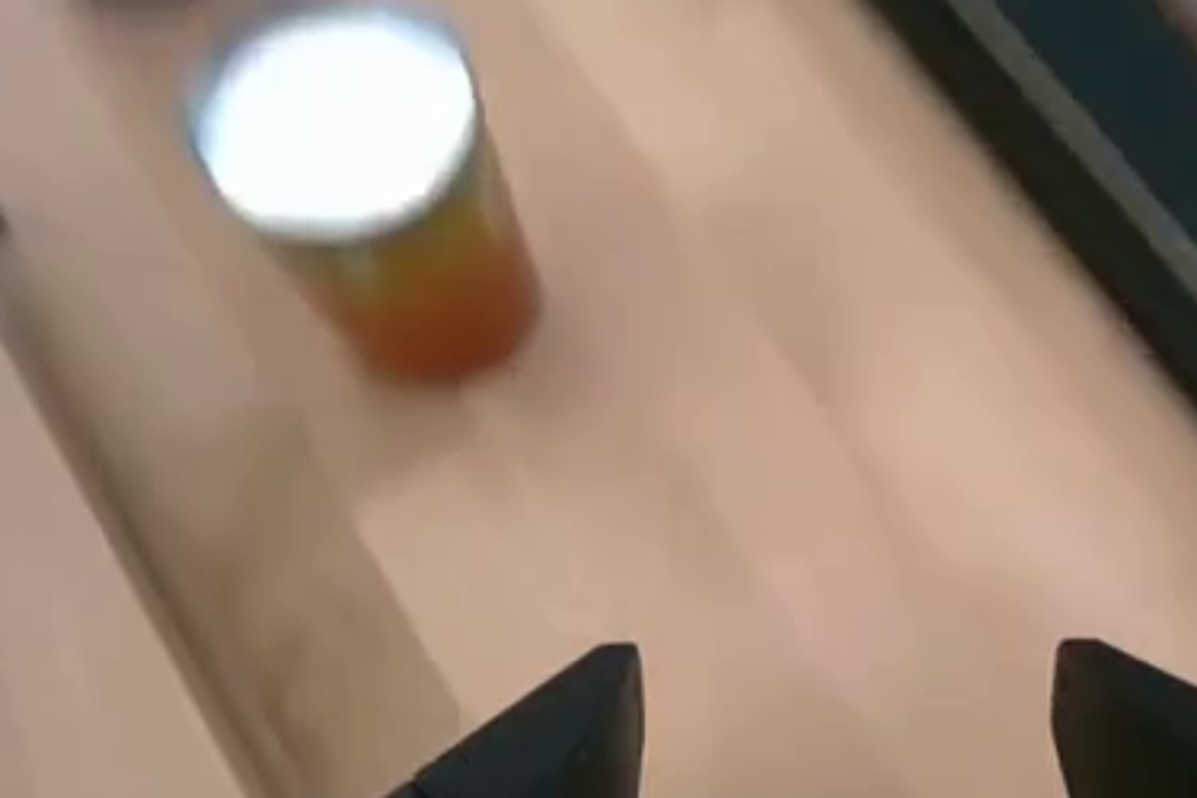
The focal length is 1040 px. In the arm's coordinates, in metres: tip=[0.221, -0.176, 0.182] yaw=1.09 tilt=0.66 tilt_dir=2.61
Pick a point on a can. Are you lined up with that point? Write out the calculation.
Can: at (336, 103)
Spot straight below the gripper: (767, 785)
Error right in the picture ≈ -0.105 m
Error up in the picture ≈ 0.148 m
Picture right, in the arm's axes = (cos(yaw), sin(yaw)) = (cos(1.09), sin(1.09)) = (0.462, 0.887)
Picture up, in the arm's axes = (-sin(yaw), cos(yaw)) = (-0.887, 0.462)
Move = error right * picture right + error up * picture up = -0.105 * (0.462, 0.887) + 0.148 * (-0.887, 0.462) = (-0.180, -0.025) m
Target = tip + move = (0.221, -0.176) + (-0.180, -0.025) = (0.041, -0.201) m
Length of the move = sqrt((-0.180)^2 + (-0.025)^2) = 0.182 m
Lined up (within 0.02 m)? 0.182 >= 0.02, so no
